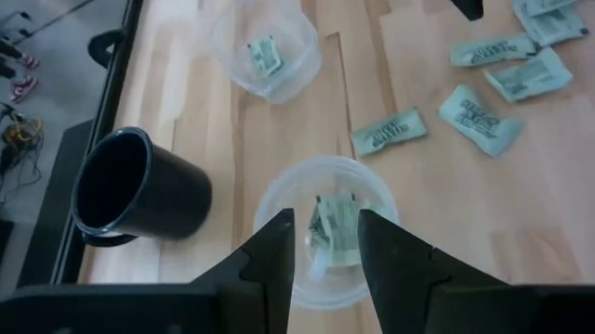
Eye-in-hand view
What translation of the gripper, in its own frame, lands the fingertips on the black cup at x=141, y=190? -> 14.0 centimetres left, then 4.4 centimetres down, then 12.7 centimetres forward
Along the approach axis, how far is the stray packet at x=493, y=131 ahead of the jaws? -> 12.8 centimetres
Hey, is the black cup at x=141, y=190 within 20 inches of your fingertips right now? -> yes
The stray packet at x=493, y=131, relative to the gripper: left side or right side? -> right
